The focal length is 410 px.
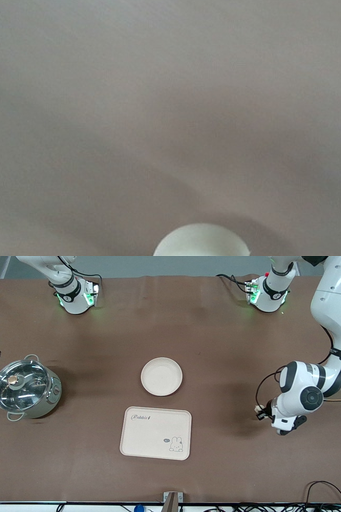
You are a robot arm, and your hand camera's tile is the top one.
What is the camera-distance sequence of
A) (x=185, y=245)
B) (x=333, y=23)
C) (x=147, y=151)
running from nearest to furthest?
(x=185, y=245) → (x=333, y=23) → (x=147, y=151)

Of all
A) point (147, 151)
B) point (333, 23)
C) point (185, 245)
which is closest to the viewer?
point (185, 245)

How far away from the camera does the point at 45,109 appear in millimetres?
196

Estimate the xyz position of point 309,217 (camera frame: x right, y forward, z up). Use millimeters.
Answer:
(68, 189, -43)

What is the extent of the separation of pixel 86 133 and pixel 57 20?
0.051 m

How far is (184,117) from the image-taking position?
7.39 inches

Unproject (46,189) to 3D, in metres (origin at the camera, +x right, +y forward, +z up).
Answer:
(-0.060, 0.203, -0.030)

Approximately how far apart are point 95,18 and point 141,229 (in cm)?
10.0

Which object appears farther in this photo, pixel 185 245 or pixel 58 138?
pixel 58 138

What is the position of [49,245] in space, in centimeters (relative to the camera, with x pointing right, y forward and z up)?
(-6.1, 20.9, -6.0)

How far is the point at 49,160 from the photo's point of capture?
0.200m

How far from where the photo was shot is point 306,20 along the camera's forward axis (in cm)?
17.3

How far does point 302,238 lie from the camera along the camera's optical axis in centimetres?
19.1

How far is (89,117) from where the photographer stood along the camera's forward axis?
194 mm

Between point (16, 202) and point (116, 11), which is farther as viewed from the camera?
point (16, 202)

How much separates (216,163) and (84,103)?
0.066 metres

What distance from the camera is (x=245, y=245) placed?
0.179m

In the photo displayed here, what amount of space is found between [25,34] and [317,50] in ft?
0.420

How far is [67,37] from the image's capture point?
188 millimetres

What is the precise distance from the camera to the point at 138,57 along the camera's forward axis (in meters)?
0.185

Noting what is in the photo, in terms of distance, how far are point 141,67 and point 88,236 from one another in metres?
0.088

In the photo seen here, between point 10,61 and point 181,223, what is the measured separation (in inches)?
4.24

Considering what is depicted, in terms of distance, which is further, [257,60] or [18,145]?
[18,145]
